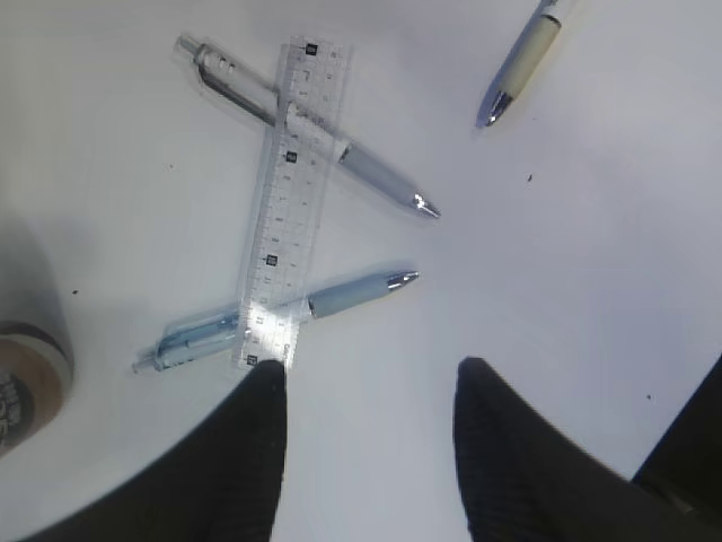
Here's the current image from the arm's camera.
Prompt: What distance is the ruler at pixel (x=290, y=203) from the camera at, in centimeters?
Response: around 27.3 cm

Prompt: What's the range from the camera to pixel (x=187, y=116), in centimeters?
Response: around 27.5 cm

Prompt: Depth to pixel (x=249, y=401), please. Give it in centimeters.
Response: around 9.7 cm

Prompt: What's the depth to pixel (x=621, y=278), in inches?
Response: around 10.9 in

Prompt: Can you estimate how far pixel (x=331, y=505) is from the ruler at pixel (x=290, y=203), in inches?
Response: around 6.2 in

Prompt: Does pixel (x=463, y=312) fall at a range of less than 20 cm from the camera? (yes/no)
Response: no

